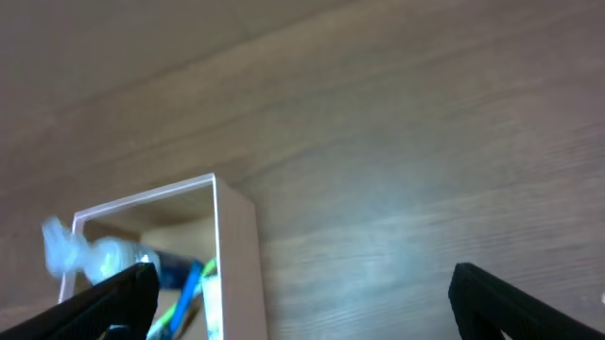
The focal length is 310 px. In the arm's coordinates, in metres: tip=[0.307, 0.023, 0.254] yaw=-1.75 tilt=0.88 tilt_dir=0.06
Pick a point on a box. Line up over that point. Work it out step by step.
Box: at (190, 217)
Spot straight below the gripper: (365, 297)
Offset right in the image: about -0.230 m
Offset up in the image: about 0.101 m
Image right, in the arm's axes = (cos(yaw), sin(yaw)) = (cos(-1.75), sin(-1.75)) = (-0.178, -0.984)
Image up, in the arm's axes = (-sin(yaw), cos(yaw)) = (0.984, -0.178)
Move = offset right * image right + offset up * image up = -0.230 * (-0.178, -0.984) + 0.101 * (0.984, -0.178) = (0.140, 0.208) m
New position = tip + move = (0.307, 0.023) + (0.140, 0.208) = (0.447, 0.231) m
Length of the move = sqrt(0.140^2 + 0.208^2) = 0.251 m
Lined up before the move (within 0.02 m)? 0.251 >= 0.02, so no
